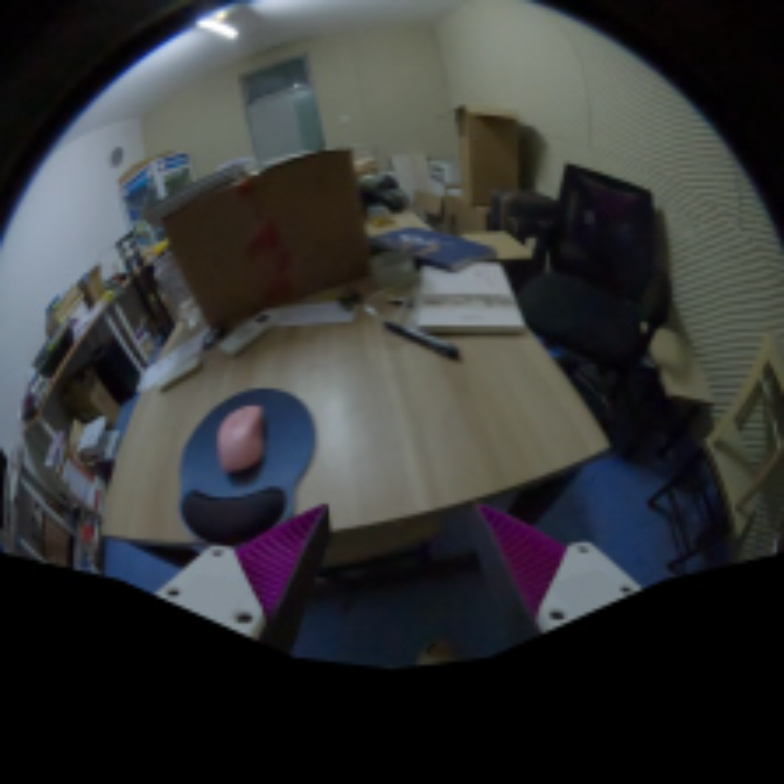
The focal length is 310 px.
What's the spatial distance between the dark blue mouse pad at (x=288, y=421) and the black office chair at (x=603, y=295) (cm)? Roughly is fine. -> 124cm.
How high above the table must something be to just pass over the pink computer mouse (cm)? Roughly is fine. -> 4cm.
